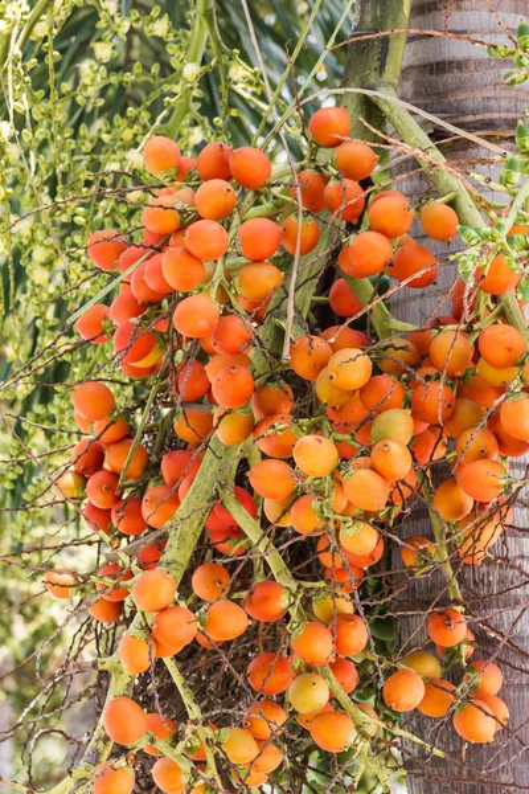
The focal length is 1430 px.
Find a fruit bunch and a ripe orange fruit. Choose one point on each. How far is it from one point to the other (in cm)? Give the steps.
Fruit bunch: at (288, 457), depth ≈ 142.8 cm
Ripe orange fruit: at (124, 720), depth ≈ 130.1 cm
Offset in the image plane ≈ 27.9 cm
Depth offset = 142.8 - 130.1 = 12.7 cm
Total distance = sqrt(offset in the image plane^2 + depth offset^2) = sqrt(27.9^2 + 12.7^2) = 30.7 cm
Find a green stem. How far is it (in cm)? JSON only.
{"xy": [195, 510], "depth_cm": 135.9}
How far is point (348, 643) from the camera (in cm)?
138.0
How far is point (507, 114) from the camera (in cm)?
174.2
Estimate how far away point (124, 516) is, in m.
1.503
